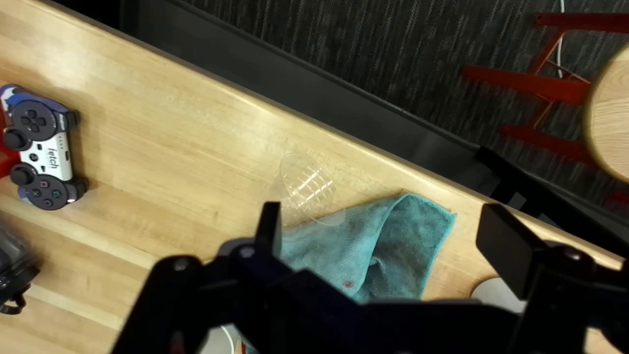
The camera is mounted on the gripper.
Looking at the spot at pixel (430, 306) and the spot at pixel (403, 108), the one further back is the spot at pixel (403, 108).
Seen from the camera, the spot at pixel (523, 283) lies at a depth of 12.9 cm.
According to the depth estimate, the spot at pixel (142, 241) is 49.8 cm from the camera.
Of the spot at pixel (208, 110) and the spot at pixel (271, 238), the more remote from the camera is the spot at pixel (208, 110).
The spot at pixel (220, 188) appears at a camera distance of 46.3 cm.
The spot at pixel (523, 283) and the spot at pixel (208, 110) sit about 38.2 cm from each other.
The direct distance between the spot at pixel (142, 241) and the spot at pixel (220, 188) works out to 14.4 cm.
